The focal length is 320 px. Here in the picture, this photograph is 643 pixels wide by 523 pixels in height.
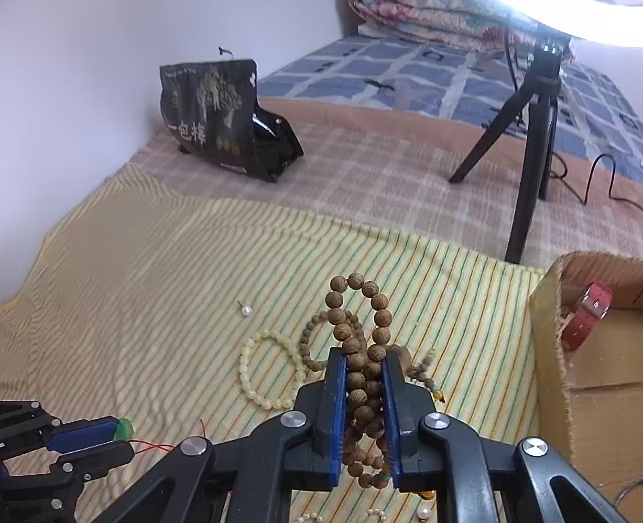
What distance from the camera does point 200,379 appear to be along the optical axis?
0.234 metres

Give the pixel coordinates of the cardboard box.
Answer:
(633,381)

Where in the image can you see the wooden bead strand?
(363, 381)

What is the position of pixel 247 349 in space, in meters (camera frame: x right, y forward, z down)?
(-0.060, 0.244, 0.068)

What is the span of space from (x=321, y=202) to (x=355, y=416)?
26.6cm

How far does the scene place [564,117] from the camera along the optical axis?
0.490 meters

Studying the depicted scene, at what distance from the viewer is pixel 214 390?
22.7 cm

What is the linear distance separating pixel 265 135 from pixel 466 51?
797 mm

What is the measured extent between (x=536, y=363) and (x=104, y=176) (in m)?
0.647

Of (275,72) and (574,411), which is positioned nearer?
(574,411)

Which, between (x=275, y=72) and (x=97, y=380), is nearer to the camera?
(x=97, y=380)

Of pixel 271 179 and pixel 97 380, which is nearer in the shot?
pixel 97 380

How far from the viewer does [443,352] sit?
0.224 m

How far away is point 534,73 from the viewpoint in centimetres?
18.3

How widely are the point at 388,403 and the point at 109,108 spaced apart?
23.13 inches

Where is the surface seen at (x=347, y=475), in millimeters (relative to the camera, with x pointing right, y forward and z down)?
(13, 178, 140)

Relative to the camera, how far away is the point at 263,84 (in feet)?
2.197

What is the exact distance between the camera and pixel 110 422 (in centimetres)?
16.0

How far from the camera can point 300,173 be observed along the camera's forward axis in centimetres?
38.4
